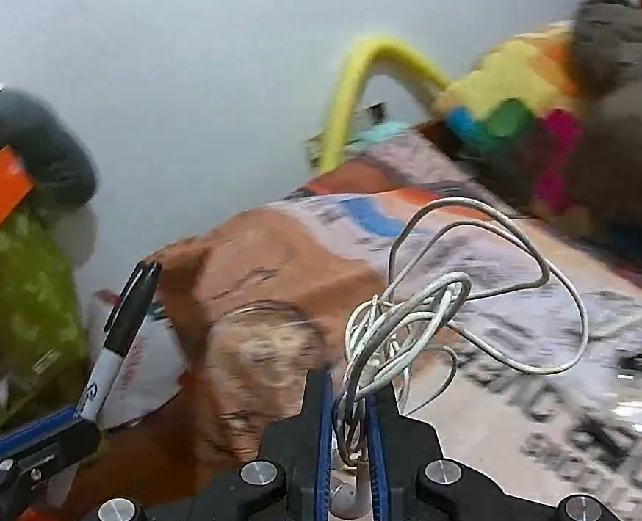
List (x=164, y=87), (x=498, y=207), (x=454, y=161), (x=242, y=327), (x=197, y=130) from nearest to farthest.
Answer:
(x=242, y=327) → (x=498, y=207) → (x=454, y=161) → (x=164, y=87) → (x=197, y=130)

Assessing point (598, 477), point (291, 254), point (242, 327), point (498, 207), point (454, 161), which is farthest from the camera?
point (454, 161)

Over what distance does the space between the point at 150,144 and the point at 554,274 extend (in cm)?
101.7

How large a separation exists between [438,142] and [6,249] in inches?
30.87

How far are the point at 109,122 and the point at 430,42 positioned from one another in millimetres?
1074

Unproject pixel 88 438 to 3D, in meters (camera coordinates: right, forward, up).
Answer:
(-0.106, 0.173, -0.079)

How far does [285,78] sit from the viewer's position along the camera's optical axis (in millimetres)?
1218

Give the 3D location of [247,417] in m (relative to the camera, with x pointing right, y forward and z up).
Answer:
(-0.074, 0.431, -0.156)

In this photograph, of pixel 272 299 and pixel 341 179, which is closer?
pixel 272 299

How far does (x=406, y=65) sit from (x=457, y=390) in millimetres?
1272

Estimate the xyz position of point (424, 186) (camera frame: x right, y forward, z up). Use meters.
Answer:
(0.172, 0.733, 0.123)

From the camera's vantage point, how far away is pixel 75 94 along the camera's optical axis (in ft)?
3.098

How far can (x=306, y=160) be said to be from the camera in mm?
1377

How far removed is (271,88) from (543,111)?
79.1 centimetres

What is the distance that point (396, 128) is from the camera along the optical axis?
0.930 metres

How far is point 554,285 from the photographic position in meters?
0.434

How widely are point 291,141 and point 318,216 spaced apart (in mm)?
808

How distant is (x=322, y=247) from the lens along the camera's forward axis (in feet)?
1.778

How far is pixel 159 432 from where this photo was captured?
97.5 centimetres

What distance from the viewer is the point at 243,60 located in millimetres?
1135

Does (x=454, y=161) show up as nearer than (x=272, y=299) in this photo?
No

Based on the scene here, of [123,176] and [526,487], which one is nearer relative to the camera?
[526,487]

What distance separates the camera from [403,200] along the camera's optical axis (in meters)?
0.614
